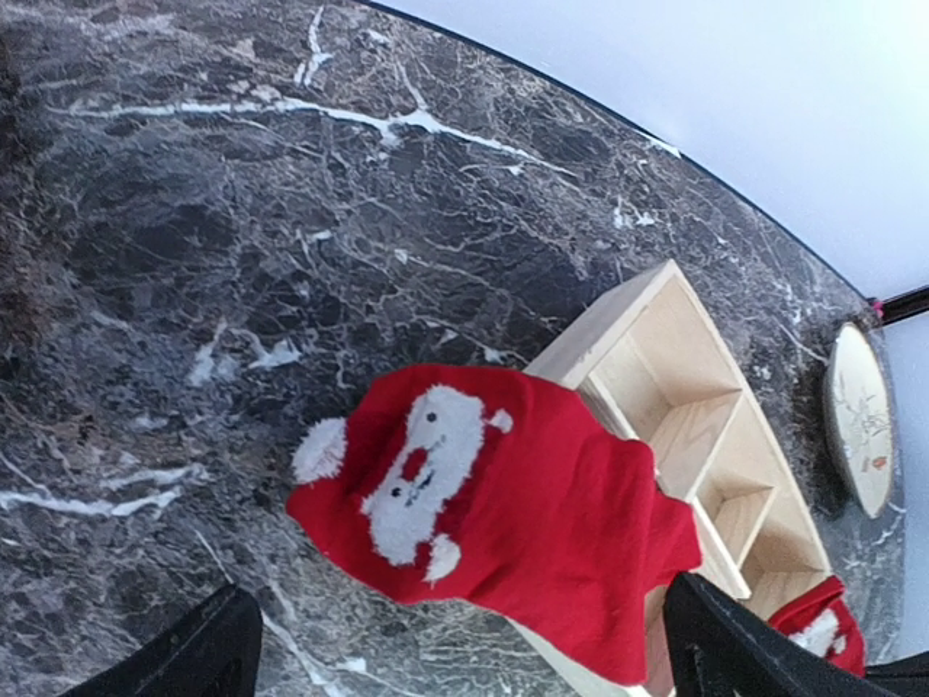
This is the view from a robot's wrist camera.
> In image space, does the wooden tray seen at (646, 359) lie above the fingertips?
yes
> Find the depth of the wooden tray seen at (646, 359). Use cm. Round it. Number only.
26
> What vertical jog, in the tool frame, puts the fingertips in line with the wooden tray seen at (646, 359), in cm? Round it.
down 3
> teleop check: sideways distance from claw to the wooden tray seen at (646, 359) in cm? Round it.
right 11
